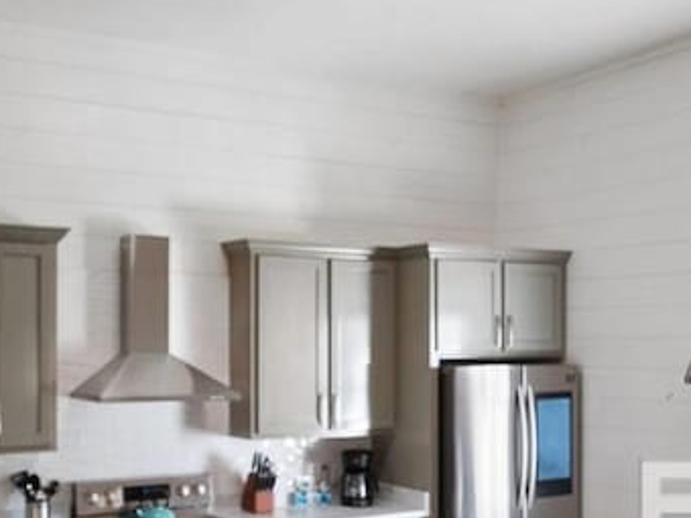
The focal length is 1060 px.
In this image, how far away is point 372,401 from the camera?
5556mm

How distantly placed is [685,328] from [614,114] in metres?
1.23

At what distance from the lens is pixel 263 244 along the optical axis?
528 cm

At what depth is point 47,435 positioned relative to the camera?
15.4 ft

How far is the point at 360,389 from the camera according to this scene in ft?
18.1

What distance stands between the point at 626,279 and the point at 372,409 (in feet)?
4.85

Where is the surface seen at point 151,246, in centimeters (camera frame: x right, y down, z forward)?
(-92, -6, 512)

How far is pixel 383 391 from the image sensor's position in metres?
5.59

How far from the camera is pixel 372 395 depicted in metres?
5.56

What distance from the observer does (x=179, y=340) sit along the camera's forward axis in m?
5.38

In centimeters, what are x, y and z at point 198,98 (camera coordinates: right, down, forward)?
(-75, -82, 551)

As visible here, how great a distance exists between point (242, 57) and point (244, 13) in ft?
2.54

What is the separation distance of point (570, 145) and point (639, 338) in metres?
1.18

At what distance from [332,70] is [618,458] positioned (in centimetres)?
253

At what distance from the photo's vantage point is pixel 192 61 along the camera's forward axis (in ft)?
18.0

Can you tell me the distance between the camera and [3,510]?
16.0 ft

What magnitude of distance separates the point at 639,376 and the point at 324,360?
160 centimetres

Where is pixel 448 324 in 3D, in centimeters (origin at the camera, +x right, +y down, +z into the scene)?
(53, 34, 548)
